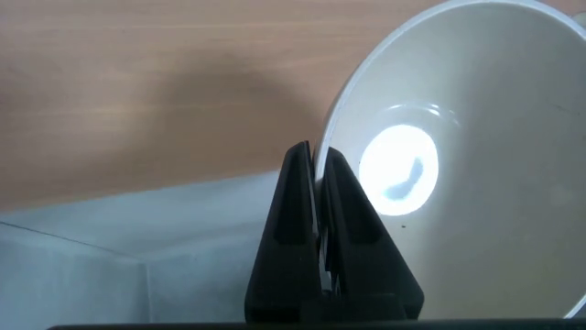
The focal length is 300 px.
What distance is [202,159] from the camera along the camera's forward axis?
9.71 inches

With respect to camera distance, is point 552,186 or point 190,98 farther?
point 190,98

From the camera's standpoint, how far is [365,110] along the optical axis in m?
0.15

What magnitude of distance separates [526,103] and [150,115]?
25.2 centimetres

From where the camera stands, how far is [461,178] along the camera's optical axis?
0.17 m

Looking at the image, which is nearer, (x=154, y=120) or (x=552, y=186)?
(x=552, y=186)

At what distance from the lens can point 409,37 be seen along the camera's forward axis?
12.1 centimetres

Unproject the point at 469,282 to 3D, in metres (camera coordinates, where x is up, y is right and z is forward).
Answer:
(-0.059, 0.092, 0.153)

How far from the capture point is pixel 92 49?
0.26m

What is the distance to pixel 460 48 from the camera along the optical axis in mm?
135

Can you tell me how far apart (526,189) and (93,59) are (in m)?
0.33

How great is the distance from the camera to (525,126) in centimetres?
15.5

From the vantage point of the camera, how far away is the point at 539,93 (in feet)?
0.47

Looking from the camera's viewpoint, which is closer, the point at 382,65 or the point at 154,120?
the point at 382,65

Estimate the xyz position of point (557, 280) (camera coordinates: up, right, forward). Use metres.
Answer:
(-0.052, 0.123, 0.137)

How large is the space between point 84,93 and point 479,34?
0.898 ft

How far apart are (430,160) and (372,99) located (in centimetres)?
6.0
